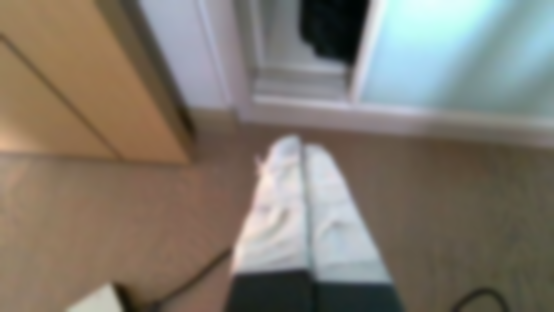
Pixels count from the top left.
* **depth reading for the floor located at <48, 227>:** 0.74 m
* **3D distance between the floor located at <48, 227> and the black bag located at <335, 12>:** 0.76 m
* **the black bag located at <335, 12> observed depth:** 0.74 m
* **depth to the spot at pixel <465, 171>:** 0.77 m
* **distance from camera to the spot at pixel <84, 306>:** 0.63 m
